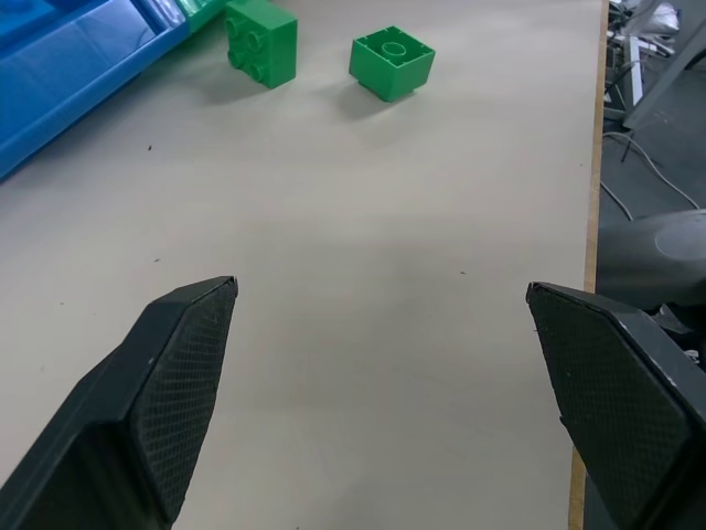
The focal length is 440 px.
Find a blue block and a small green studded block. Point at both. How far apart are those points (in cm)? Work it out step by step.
Blue block: at (70, 52), depth ~ 15.4 cm
Small green studded block: at (391, 63), depth ~ 20.8 cm
Gap across the image ~ 12.2 cm
Depth gap = 20.8 - 15.4 = 5.4 cm
Distance = sqrt(gap across the image**2 + depth gap**2) = sqrt(12.2**2 + 5.4**2) = 13.3 cm
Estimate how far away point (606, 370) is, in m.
0.073
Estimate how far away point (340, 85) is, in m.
0.230
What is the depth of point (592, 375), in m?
0.076
